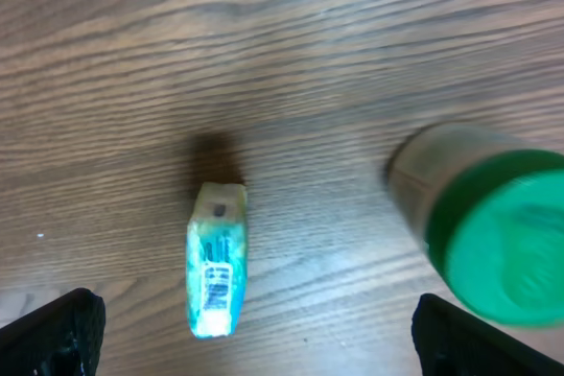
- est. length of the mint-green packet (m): 0.09
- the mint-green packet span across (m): 0.03
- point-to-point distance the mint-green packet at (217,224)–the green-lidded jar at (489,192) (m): 0.11
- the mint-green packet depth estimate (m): 0.16
